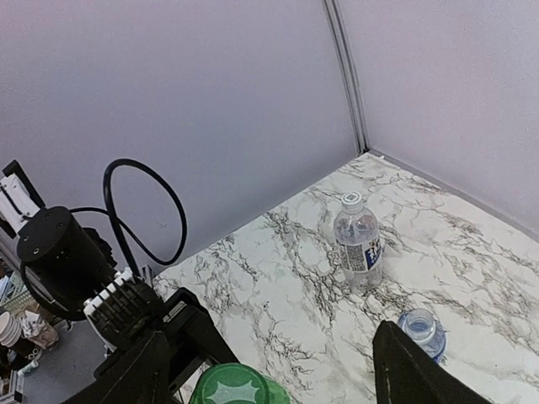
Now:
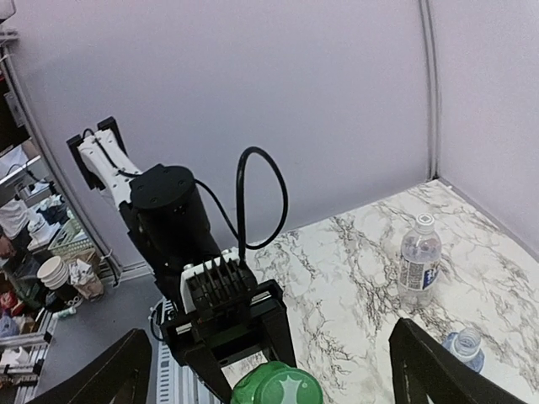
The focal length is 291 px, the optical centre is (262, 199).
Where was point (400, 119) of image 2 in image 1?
[316, 99]
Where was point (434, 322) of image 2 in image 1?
[390, 300]
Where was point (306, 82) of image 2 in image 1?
[209, 82]
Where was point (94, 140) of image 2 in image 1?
[1, 189]
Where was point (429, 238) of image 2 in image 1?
[362, 216]
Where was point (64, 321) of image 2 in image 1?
[29, 376]
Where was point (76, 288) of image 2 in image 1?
[31, 340]
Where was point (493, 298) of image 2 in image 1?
[448, 260]
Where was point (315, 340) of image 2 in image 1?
[269, 345]
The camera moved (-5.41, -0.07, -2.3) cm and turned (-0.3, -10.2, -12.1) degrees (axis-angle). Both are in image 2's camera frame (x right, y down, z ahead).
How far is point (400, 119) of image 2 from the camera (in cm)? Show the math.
Same point in image 1: (316, 99)
Lens distortion: too large to triangulate
Depth ~ 73.3 cm
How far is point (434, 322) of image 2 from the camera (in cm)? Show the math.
Same point in image 1: (390, 300)
Lens distortion: too large to triangulate
Depth ~ 42.9 cm
